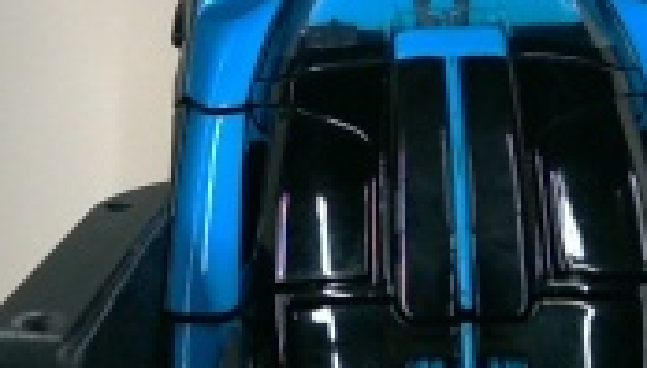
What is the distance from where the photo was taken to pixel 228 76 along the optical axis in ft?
0.283

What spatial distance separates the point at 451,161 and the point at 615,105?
0.72 inches

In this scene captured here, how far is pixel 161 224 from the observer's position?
0.278ft

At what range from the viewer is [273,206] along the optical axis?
3.20 inches

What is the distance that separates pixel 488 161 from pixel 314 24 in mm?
24

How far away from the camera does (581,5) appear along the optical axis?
0.084 m

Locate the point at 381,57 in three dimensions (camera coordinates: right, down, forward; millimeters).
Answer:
(6, -13, 83)

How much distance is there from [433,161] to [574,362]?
23 millimetres

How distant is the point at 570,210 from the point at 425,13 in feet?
0.083

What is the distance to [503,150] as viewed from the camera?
0.078 meters

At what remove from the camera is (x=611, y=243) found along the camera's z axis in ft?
0.250

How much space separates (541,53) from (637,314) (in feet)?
0.091

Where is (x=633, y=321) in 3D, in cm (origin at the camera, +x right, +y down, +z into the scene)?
(2.9, 1.3, 7.4)

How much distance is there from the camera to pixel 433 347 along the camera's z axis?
0.243 feet

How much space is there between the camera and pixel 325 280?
7.8 centimetres

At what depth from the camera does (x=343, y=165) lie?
0.081 meters

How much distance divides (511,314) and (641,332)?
0.013 metres

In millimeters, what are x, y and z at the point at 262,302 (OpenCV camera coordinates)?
(-6, 11, 79)
